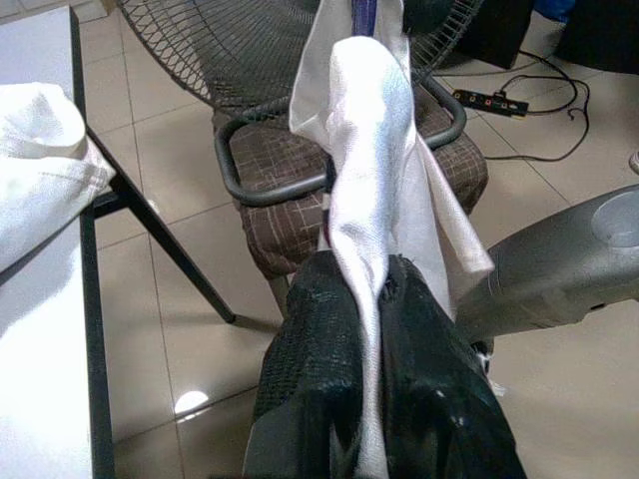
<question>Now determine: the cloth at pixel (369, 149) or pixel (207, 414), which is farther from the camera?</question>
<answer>Farther: pixel (207, 414)</answer>
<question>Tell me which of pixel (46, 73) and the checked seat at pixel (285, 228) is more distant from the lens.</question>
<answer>The checked seat at pixel (285, 228) is further away.</answer>
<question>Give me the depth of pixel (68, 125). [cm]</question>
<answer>Estimated at 30.7 cm.</answer>
